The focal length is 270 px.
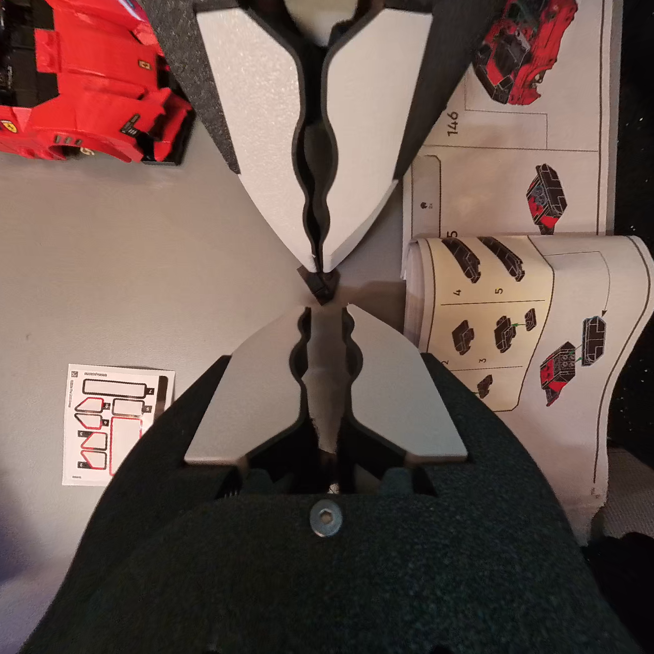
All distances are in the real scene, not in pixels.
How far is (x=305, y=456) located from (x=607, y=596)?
18.7cm

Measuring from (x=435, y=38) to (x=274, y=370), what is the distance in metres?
0.103

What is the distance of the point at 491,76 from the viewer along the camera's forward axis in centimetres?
15.5

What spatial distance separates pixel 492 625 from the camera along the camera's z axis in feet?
0.126

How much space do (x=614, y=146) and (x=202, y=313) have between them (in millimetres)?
261

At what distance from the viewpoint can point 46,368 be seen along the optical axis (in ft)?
0.470

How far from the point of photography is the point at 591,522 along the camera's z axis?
0.182 m

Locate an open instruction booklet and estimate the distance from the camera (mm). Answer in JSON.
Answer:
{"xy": [513, 318], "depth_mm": 140}

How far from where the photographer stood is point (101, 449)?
0.148 meters

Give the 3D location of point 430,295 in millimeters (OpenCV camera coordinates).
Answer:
(50, -15, 132)

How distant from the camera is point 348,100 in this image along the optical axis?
8.4 cm

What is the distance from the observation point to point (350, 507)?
0.051 meters

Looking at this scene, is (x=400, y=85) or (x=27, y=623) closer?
(x=400, y=85)

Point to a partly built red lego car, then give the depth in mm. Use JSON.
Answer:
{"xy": [88, 95], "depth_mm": 112}

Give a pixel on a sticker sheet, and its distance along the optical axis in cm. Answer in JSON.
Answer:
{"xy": [117, 421], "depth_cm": 14.7}

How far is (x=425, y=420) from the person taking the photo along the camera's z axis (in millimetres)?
72

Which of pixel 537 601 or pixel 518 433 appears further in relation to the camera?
pixel 518 433

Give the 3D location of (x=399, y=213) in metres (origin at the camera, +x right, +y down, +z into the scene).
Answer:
(0.041, -0.065, 0.156)

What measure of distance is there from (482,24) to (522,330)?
0.125m

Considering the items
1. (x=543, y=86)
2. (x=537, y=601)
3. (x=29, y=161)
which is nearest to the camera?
(x=537, y=601)
